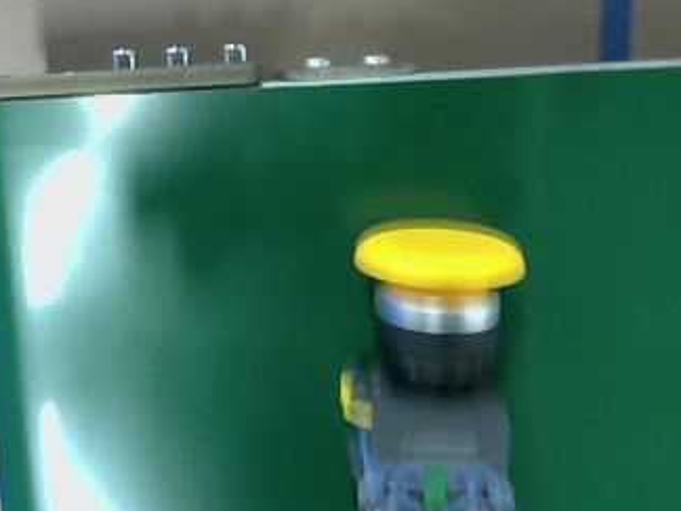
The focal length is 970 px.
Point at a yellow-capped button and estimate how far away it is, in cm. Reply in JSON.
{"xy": [434, 257], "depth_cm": 24.6}
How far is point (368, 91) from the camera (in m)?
0.24
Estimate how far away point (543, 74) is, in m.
0.24
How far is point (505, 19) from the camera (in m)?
0.31
